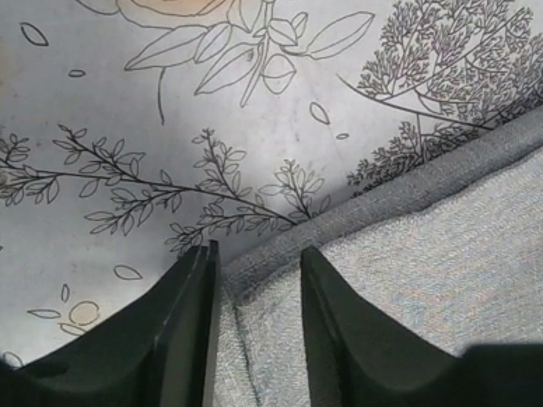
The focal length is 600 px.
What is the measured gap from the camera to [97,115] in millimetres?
125

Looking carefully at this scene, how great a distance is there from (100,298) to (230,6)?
0.076m

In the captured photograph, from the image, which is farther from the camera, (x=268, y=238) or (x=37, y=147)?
(x=268, y=238)

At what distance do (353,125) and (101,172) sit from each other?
0.224 feet

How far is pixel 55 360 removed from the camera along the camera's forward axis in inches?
3.09

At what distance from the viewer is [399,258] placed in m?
0.188

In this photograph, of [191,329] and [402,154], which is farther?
[402,154]

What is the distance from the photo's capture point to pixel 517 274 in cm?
23.8

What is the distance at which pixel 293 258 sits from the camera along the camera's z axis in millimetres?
165

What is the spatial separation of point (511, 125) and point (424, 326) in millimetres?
77

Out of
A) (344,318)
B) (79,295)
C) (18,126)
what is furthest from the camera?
(79,295)

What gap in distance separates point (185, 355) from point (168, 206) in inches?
2.21

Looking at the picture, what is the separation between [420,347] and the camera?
0.276 feet

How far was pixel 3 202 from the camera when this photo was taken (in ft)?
0.405

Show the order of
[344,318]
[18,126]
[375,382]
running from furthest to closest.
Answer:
[18,126]
[344,318]
[375,382]

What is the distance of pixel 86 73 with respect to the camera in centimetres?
11.9

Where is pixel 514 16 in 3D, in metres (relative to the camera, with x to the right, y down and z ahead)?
(0.071, -0.055, 0.174)

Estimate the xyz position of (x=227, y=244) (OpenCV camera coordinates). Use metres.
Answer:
(-0.012, 0.011, 0.159)

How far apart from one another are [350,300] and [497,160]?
0.360 feet

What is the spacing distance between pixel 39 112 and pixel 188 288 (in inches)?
1.83

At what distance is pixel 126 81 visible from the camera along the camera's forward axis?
124 millimetres

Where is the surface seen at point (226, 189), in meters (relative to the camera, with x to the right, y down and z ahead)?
(-0.011, -0.004, 0.151)
